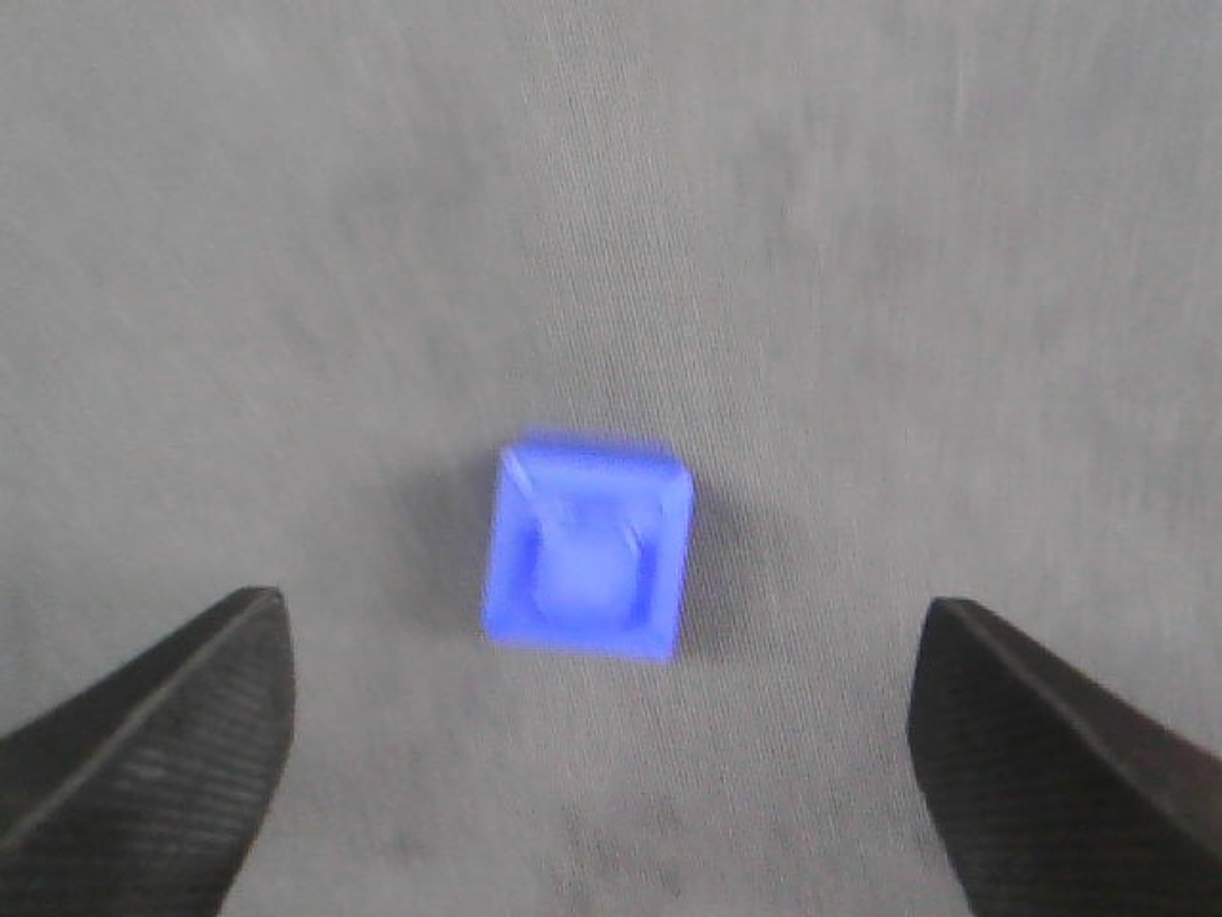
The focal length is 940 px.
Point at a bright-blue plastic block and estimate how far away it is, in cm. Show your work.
Location: (587, 558)
Edges: (493, 533), (687, 556)
Span in the image = sqrt((687 - 493)^2 + (556 - 533)^2) = 195 px
Physical span ≈ 4.6 cm
Depth = focal length * physical span / span in the image = 940 * 4.6 / 195 = 22.2 cm
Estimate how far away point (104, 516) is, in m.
0.30
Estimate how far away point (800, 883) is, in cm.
30.3
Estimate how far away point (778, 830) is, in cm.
30.2
